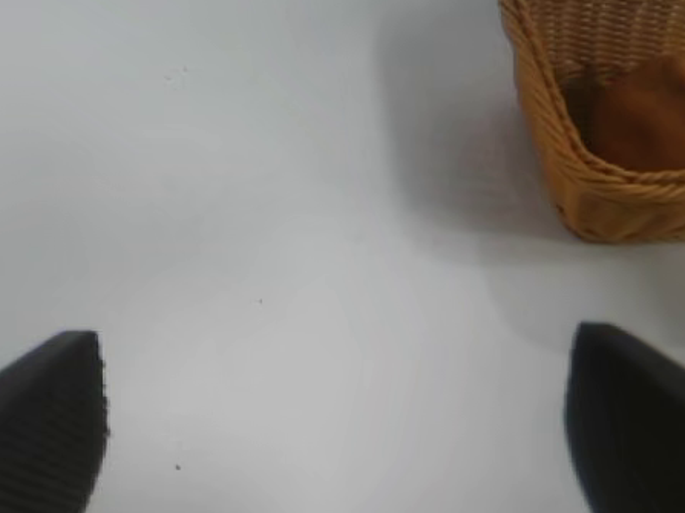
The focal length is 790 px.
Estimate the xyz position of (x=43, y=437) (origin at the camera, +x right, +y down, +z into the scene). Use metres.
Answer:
(-0.038, 0.023, 0.102)

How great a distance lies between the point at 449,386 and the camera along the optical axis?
38.6 centimetres

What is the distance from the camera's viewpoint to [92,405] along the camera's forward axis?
0.391ft

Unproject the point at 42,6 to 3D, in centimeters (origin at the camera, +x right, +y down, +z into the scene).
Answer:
(-21.4, -17.8, 56.0)

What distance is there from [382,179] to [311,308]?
0.340 ft

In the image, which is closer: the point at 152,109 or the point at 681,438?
the point at 681,438

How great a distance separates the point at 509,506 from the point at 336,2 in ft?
1.25

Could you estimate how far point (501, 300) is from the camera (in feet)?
1.38

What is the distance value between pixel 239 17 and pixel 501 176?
227mm

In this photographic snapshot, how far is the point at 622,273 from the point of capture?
43.4 centimetres

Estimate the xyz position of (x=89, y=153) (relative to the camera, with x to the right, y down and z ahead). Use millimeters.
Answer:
(-152, -62, 477)

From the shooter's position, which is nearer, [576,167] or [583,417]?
[583,417]

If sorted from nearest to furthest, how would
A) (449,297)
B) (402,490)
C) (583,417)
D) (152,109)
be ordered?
(583,417), (402,490), (449,297), (152,109)

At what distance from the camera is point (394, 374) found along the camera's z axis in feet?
1.28

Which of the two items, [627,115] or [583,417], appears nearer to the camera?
[583,417]

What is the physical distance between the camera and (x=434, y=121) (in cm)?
50.7

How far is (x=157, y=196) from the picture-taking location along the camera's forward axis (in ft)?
1.50

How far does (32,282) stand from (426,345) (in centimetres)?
20.7

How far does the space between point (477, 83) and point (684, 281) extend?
189 mm

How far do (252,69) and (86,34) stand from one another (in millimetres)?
120

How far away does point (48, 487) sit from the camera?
105 mm

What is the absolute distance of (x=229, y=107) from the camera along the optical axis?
507 millimetres

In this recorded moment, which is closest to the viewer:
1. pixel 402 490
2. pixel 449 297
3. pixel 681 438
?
pixel 681 438
